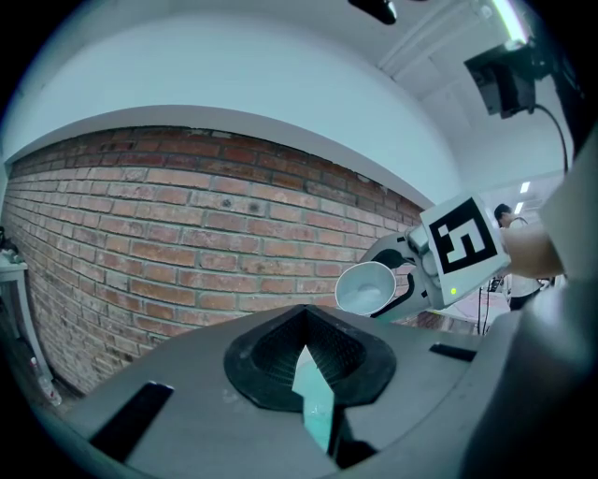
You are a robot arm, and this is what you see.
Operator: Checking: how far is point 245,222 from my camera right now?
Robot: 39.2 centimeters
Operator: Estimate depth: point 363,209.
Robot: 56.6 centimeters
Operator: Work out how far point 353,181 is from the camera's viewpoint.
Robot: 55.6 centimeters
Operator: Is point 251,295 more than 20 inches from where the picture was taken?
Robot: Nope
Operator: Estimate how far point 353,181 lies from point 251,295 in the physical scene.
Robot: 57.7 centimeters
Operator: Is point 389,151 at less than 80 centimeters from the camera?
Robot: Yep
